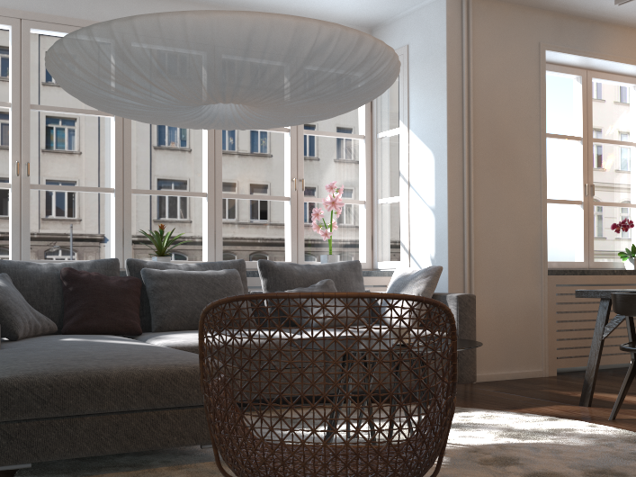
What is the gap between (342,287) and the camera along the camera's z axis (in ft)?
18.1

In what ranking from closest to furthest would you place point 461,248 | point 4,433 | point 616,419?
point 4,433 → point 616,419 → point 461,248

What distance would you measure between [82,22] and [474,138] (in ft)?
9.43

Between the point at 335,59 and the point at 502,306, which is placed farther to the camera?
the point at 502,306

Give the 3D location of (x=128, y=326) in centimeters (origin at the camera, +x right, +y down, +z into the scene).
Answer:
(-109, 51, 452)

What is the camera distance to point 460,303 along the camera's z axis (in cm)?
500

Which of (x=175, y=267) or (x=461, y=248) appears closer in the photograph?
(x=175, y=267)

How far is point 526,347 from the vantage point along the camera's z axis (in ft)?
19.7

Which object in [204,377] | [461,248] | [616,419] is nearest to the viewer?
[204,377]

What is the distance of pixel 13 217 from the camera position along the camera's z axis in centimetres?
512

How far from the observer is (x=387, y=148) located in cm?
3283

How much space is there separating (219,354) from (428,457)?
23.8 inches

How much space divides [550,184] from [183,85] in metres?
21.3

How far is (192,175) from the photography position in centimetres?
5546

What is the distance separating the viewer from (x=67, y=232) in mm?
56837

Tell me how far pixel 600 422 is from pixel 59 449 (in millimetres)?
2761

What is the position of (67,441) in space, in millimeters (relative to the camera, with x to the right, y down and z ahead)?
(-906, 735, 2817)

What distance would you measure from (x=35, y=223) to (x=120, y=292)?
55510 millimetres

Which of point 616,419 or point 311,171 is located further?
point 311,171

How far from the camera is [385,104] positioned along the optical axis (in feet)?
108

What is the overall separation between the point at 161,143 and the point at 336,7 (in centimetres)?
5094

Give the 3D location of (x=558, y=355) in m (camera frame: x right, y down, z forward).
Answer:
(1.83, 0.90, 6.16)

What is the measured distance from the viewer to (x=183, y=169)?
5546cm
